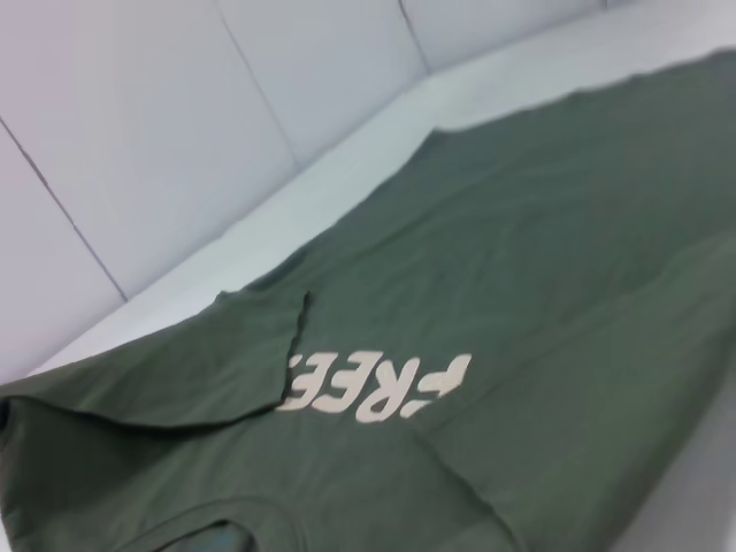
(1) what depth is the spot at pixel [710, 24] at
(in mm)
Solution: 790 millimeters.
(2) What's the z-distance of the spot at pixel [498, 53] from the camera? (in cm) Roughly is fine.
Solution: 125 centimeters.
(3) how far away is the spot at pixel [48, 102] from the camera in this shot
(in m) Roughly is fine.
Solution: 0.92 meters.
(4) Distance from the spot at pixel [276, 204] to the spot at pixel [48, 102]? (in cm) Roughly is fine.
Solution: 34 centimeters.
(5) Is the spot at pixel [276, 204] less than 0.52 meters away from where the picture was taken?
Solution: No.
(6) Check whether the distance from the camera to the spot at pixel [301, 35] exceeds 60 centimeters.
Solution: Yes.
